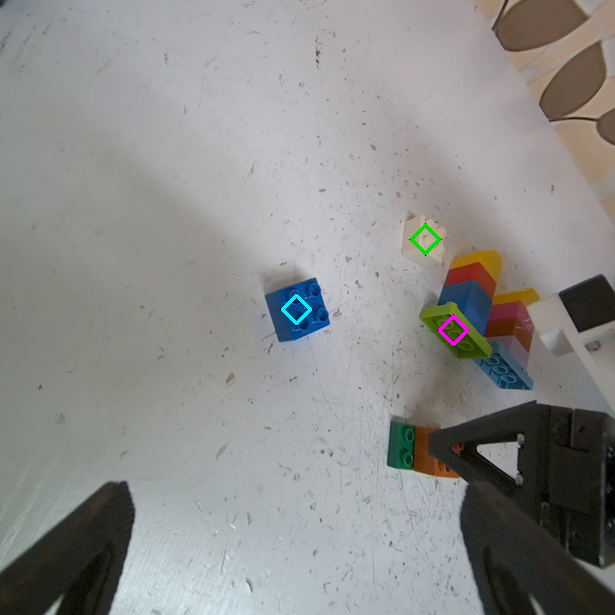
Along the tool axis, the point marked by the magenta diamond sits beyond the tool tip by 8 inches.
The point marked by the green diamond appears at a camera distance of 11 inches.
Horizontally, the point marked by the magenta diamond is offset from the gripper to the right.
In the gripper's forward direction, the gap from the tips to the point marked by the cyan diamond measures 5 inches.
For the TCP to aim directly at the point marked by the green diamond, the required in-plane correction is 4 inches right and 0 inches up.
